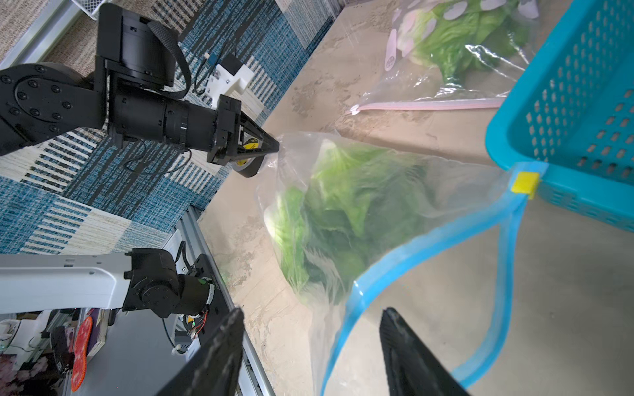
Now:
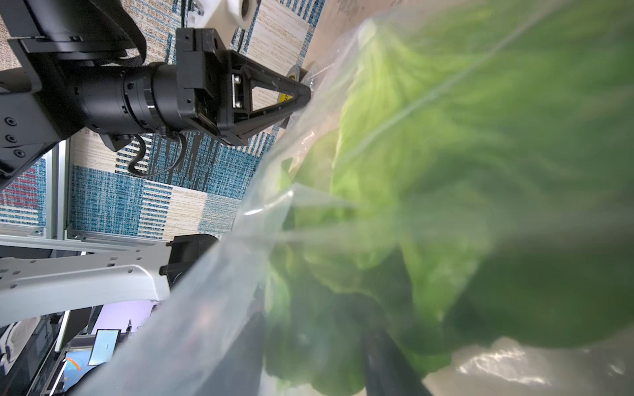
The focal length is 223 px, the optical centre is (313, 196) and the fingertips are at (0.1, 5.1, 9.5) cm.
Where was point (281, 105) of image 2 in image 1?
[263, 149]
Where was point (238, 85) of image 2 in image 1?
[241, 131]
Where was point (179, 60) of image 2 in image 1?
[219, 112]
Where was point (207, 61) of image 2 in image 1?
[235, 117]
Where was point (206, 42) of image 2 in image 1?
[237, 107]
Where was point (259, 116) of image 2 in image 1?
[250, 153]
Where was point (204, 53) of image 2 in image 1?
[235, 113]
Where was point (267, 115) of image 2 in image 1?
[254, 153]
